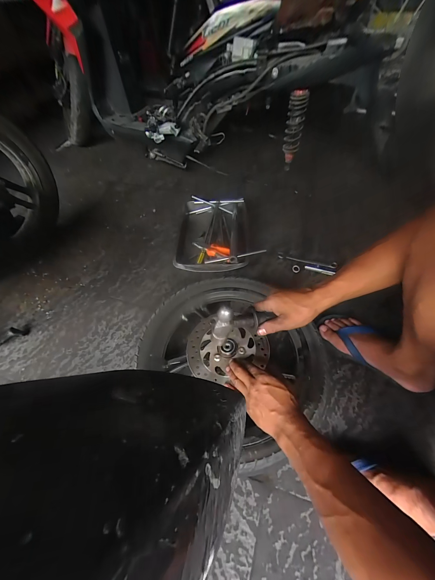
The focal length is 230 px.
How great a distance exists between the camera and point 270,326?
428mm

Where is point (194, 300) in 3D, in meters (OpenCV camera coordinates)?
(-0.064, 0.029, 0.639)

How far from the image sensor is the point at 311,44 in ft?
2.146

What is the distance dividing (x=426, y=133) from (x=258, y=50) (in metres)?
0.611

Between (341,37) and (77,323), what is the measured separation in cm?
110.6

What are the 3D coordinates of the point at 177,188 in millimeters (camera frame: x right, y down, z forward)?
(-174, -438, 1003)

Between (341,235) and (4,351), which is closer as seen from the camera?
(4,351)

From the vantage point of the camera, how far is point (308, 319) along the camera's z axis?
16.24 inches

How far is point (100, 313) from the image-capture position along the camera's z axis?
694 mm

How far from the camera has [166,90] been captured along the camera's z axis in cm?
105.4

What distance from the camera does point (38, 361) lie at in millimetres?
626

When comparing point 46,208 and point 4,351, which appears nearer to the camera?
point 4,351

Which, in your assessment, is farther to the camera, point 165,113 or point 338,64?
point 165,113

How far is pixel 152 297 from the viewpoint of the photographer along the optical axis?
28.35 inches

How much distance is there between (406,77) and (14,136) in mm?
1169

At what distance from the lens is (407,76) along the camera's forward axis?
68.1cm

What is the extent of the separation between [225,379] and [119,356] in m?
0.308

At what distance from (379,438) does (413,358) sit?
0.614 feet

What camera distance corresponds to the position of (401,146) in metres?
0.818

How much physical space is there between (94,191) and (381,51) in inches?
46.71

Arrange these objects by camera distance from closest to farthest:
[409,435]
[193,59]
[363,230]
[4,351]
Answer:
1. [409,435]
2. [4,351]
3. [363,230]
4. [193,59]

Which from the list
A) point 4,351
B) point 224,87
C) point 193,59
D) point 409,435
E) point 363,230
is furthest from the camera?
point 193,59

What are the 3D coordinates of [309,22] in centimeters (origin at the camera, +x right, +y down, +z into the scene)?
(26.0, -75.3, 65.2)
